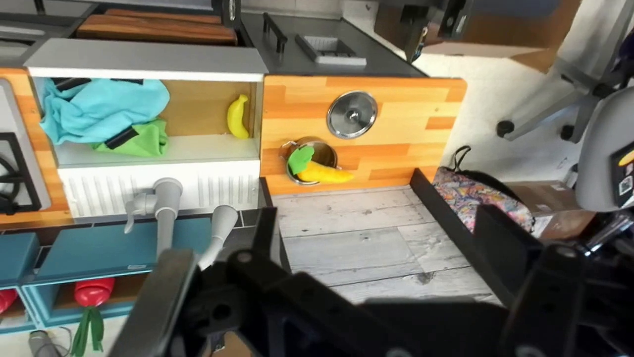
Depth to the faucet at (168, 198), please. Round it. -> It's 60 cm away.
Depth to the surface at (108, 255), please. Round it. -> It's 54 cm away.
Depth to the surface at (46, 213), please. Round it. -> It's 60 cm away.
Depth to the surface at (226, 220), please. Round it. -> It's 61 cm away.
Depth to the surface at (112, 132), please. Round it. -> It's 57 cm away.
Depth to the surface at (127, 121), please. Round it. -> It's 57 cm away.
